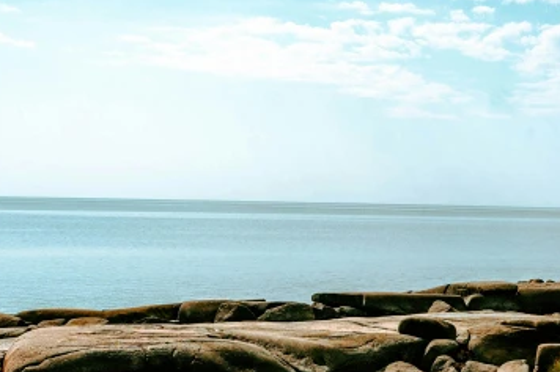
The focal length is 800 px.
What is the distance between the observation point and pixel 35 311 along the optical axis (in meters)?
16.8

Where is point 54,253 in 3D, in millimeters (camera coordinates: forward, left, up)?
(47049, 12578, -3939)

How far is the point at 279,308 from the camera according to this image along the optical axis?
15114mm

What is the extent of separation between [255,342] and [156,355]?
5.02 feet

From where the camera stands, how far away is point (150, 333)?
10.0m

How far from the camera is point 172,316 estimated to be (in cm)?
1670

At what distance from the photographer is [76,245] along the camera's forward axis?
54828 mm

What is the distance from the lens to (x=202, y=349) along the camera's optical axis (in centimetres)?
905

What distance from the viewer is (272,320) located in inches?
558

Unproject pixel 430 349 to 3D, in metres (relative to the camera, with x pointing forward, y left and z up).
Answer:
(10.83, -2.08, -2.27)

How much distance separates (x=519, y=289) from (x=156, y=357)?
35.9 feet

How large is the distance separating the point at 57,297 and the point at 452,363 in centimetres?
1861

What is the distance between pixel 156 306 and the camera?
16855mm

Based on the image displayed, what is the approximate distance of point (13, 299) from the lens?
25909 mm

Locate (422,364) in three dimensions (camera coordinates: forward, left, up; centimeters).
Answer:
(1066, -194, -245)
